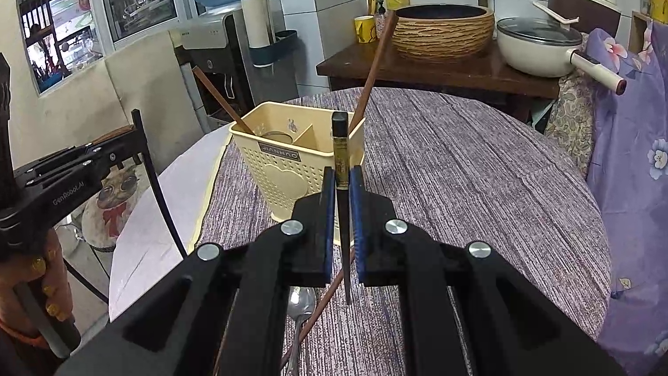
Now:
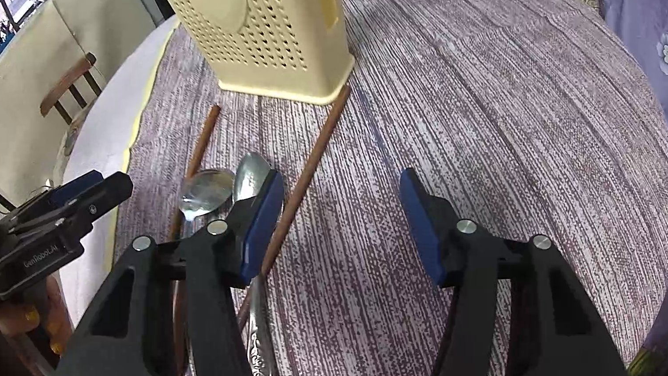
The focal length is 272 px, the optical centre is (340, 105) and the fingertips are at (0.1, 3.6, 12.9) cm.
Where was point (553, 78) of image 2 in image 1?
[507, 235]
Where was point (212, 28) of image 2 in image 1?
[277, 189]
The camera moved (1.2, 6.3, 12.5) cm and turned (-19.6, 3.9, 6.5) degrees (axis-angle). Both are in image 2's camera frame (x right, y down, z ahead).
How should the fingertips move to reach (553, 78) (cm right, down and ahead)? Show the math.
Same point in image 1: (507, 235)
Lens distortion: significant, but it mostly cancels in the depth
With the camera's turn undone = (507, 235) rotated by (19.6, -3.9, -6.5) degrees = (477, 115)
Disparity in x = 477 - 553 = -76 px
Pixels from centre = 477 - 340 = 137 px
Depth = (focal length · move right - pixels from centre · move ahead) / disparity = (272 · 1.2 - 137 · 12.5) / (-76) = (326.4 - 1712.5) / (-76) = -1386.1 / (-76) = 18.2 cm
Right of the camera ≈ 18.6 cm
Down from the camera ≈ -2.3 cm
Offset = (right, down, depth) - fingertips = (18.6, -2.3, 18.2) - (0.1, 3.6, 12.9) = (18.5, -5.9, 5.3) cm
Is that point where the fingertips would close? no
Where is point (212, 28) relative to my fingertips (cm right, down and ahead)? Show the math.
Same point in image 1: (277, 189)
Lens distortion: too large to triangulate
Estimated depth ≈ 19.2 cm
Right of the camera ≈ -10.1 cm
Down from the camera ≈ -6.1 cm
Offset = (right, down, depth) - fingertips = (-10.1, -6.1, 19.2) - (0.1, 3.6, 12.9) = (-10.2, -9.7, 6.3) cm
Is that point where the fingertips would close? no
